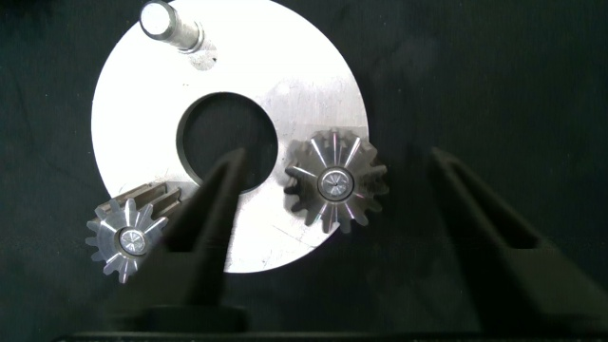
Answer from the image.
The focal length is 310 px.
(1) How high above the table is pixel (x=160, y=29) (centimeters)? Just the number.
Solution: 3.2
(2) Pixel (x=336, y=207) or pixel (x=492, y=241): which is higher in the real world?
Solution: pixel (x=492, y=241)
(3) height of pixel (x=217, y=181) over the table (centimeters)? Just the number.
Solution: 5.5
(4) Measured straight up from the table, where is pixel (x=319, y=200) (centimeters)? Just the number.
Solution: 3.4
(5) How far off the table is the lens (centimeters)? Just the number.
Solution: 15.5
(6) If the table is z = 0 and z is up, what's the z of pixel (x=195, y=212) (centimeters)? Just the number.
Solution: 7.1
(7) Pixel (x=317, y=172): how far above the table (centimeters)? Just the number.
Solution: 3.4
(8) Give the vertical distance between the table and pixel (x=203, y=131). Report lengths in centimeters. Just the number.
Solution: 0.0
